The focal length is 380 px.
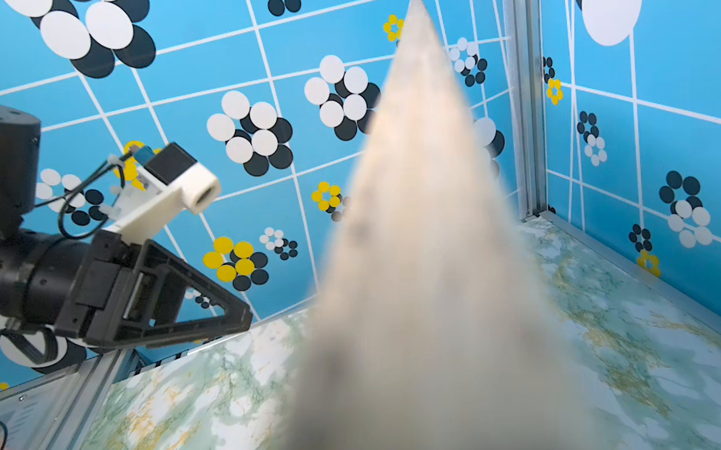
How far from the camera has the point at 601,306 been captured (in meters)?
0.433

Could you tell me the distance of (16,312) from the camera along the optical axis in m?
0.260

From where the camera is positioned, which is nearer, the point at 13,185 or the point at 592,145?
the point at 13,185

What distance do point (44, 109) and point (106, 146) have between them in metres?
0.070

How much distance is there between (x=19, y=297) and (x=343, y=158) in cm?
40.8

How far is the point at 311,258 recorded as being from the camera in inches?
25.29

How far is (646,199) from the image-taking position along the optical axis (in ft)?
1.459

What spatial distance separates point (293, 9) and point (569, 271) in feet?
1.617

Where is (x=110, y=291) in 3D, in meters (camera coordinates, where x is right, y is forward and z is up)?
(-0.154, 0.257, -0.040)

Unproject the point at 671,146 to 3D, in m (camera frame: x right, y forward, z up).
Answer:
(0.348, 0.392, 0.082)

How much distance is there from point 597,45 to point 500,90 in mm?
158

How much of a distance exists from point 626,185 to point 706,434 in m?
0.288

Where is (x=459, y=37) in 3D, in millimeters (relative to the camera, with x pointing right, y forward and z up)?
(150, 558, 258)

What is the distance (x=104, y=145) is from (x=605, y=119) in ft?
2.135

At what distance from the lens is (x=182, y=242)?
0.592 meters

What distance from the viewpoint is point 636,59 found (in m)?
0.407

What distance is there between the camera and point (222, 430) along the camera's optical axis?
44.3 cm

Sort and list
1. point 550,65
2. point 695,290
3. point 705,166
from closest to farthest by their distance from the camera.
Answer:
point 705,166 < point 695,290 < point 550,65

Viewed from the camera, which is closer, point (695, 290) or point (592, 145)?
point (695, 290)

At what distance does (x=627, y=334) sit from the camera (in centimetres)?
39.0

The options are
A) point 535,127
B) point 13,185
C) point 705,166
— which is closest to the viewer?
point 13,185

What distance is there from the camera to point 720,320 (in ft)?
1.219

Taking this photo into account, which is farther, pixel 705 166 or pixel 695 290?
pixel 695 290
